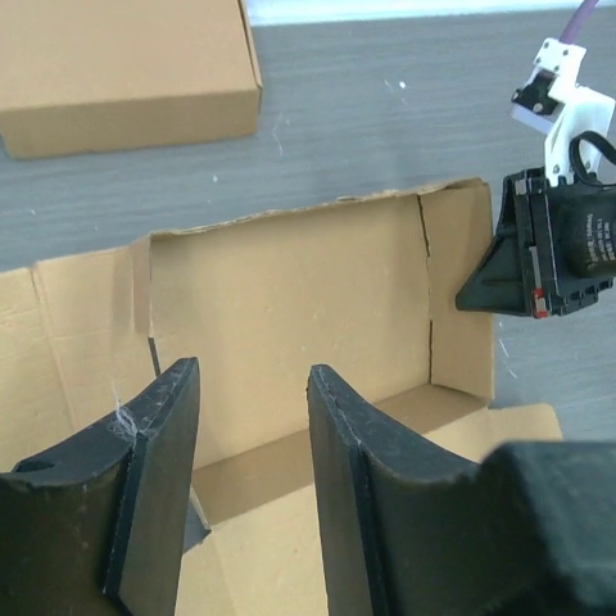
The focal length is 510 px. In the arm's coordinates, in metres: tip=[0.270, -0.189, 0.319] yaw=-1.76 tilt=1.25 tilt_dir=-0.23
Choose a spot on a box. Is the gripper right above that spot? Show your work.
Box: pixel (91, 76)
Where the gripper would land: (215, 452)
Offset right in the image ≈ -0.131 m
Offset up in the image ≈ 0.344 m
Image right, in the arm's axes = (cos(yaw), sin(yaw)) = (cos(-1.76), sin(-1.76)) = (-0.188, -0.982)
Image up, in the arm's axes = (-sin(yaw), cos(yaw)) = (0.982, -0.188)
Move = offset right * image right + offset up * image up = -0.131 * (-0.188, -0.982) + 0.344 * (0.982, -0.188) = (0.362, 0.064) m
Goal = tip + move = (0.270, -0.189) + (0.362, 0.064) = (0.632, -0.125) m
Distance to move = sqrt(0.362^2 + 0.064^2) = 0.368 m
Lined up (within 0.02 m)? 0.368 >= 0.02, so no
